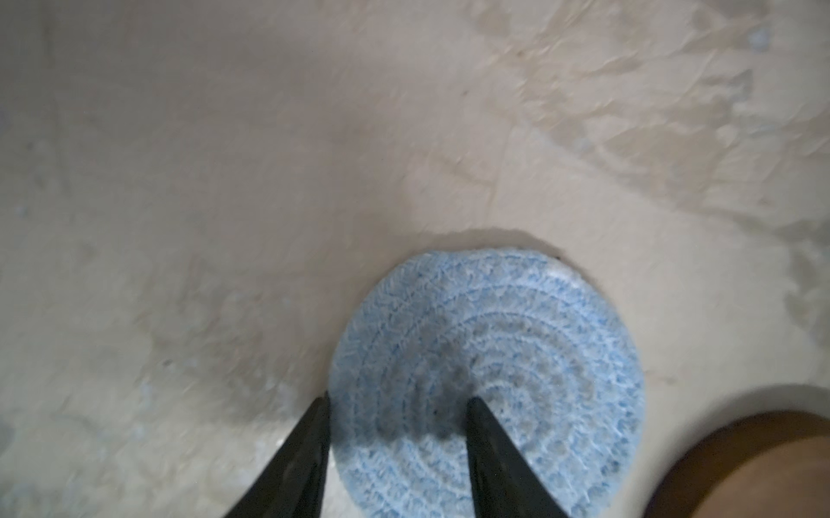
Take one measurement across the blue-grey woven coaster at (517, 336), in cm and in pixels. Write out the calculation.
Physical span ≈ 10.6 cm
Edges: (329, 383), (643, 383)
Apparent span = 643 - 329 = 314 px
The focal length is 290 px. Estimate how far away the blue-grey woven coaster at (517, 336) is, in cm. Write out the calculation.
Depth = focal length * physical span / apparent span = 290 * 10.6 / 314 = 9.8 cm
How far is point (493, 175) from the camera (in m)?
0.09
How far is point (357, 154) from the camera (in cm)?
9.1
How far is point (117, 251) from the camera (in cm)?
9.0
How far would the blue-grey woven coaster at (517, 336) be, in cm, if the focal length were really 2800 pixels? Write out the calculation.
Depth = focal length * physical span / apparent span = 2800 * 10.6 / 314 = 94.5 cm
